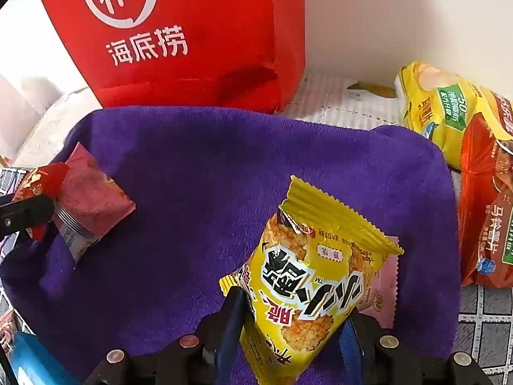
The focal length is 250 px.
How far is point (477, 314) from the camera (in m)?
0.132
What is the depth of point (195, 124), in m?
0.174
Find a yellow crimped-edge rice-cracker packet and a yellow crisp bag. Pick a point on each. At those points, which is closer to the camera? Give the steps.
Yellow crimped-edge rice-cracker packet: pixel (308, 290), depth ≈ 7.4 cm
Yellow crisp bag: pixel (449, 110), depth ≈ 15.0 cm
Compare the depths: 7.4 < 15.0
Closer to the camera: yellow crimped-edge rice-cracker packet
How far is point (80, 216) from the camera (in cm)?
13.3
